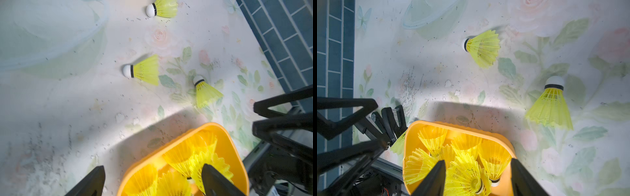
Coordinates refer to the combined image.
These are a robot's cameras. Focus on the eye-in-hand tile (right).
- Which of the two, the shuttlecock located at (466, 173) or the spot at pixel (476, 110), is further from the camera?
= spot at pixel (476, 110)
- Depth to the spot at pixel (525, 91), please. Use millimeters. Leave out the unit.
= 216
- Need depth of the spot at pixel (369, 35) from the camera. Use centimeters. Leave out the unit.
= 41.7
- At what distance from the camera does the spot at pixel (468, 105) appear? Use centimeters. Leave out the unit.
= 26.1
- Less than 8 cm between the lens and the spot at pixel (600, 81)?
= no
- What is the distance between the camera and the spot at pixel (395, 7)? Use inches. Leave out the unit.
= 14.2
